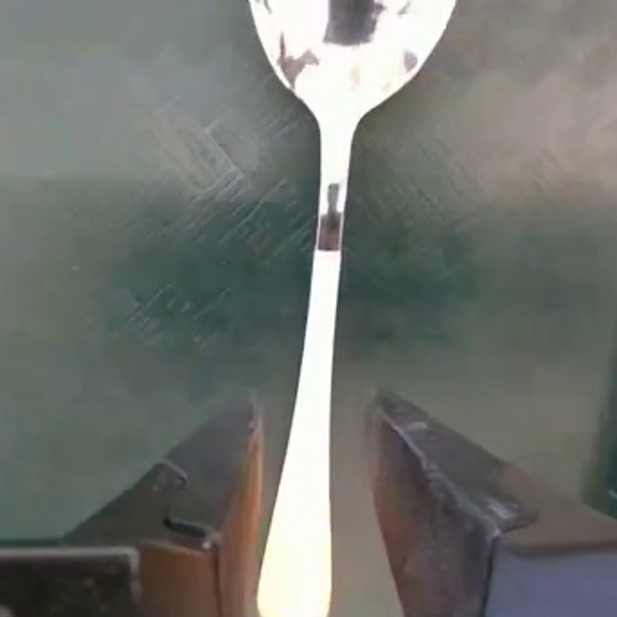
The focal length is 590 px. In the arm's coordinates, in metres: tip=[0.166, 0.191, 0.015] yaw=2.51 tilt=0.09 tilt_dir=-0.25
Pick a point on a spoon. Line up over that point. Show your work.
Spoon: pixel (348, 47)
Going straight down, the gripper lands at: (327, 348)
Error right in the image ~ 0.001 m
Error up in the image ~ 0.064 m
Image right, in the arm's axes = (cos(yaw), sin(yaw)) = (cos(2.51), sin(2.51)) = (-0.807, 0.590)
Image up, in the arm's axes = (-sin(yaw), cos(yaw)) = (-0.590, -0.807)
Move = error right * image right + error up * image up = 0.001 * (-0.807, 0.590) + 0.064 * (-0.590, -0.807) = (-0.039, -0.051) m
New position = tip + move = (0.166, 0.191) + (-0.039, -0.051) = (0.127, 0.140) m
Distance to move = sqrt((-0.039)**2 + (-0.051)**2) = 0.064 m
Lined up before the move (within 0.02 m)? 0.064 >= 0.02, so no
